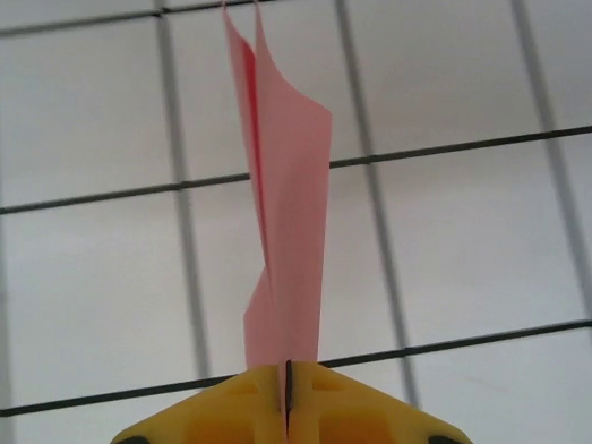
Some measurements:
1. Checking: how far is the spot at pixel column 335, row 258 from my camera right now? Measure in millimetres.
230 mm
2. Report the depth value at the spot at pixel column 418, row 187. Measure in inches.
9.4 in
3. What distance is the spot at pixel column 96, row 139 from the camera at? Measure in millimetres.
233 mm
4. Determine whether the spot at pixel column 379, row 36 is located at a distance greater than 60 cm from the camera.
no
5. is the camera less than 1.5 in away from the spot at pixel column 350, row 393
no
